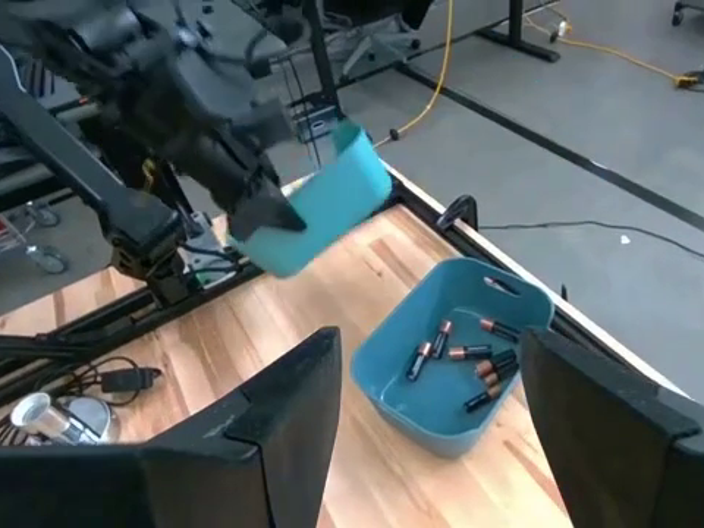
Where along the depth axis is the blue bin at [446, 364], counting from the camera (centimeters)?
54.8 cm
Where along the depth axis is pixel [585, 253], counting from the camera (centimeters)?
172.6 cm
Where along the depth axis is pixel [13, 264], counting from the camera (centimeters)?
228.8 cm
Where along the depth axis is pixel [568, 453], counting from the camera (centimeters)?
8.0 cm
Where along the depth axis is pixel [373, 263], counting from the camera (centimeters)?
69.5 cm
Where along the depth axis is pixel [24, 169], counting from the camera (centimeters)?
96.3 cm
